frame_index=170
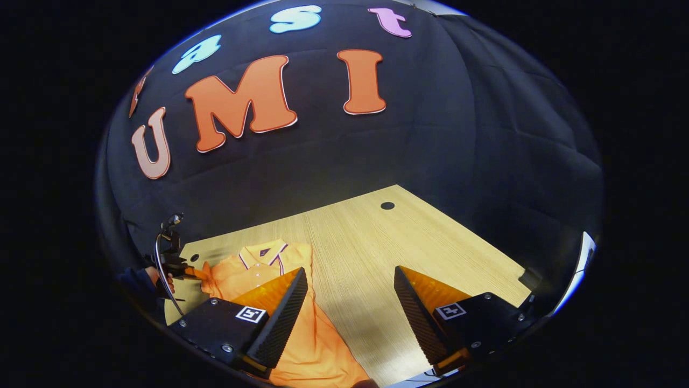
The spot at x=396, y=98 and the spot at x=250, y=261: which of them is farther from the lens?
the spot at x=396, y=98
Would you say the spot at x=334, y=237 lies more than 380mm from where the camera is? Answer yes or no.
yes
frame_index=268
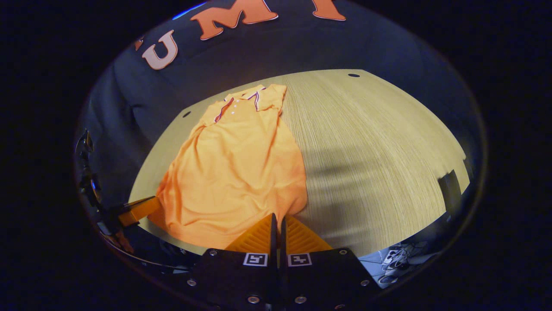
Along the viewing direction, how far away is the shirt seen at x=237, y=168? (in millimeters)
234mm
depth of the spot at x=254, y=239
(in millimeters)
94mm
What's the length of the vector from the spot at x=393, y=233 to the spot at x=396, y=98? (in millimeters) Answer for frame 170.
531mm
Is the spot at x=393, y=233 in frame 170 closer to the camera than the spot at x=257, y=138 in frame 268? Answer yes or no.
no
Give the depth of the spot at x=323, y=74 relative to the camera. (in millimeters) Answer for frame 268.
481mm
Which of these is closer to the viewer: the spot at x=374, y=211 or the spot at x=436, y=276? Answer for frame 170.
the spot at x=436, y=276
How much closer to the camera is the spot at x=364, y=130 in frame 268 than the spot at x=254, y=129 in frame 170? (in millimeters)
214mm
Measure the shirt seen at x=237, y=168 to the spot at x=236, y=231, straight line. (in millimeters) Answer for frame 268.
119mm
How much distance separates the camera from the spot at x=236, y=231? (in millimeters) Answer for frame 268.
161mm
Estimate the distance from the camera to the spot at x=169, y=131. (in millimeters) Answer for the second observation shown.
499mm
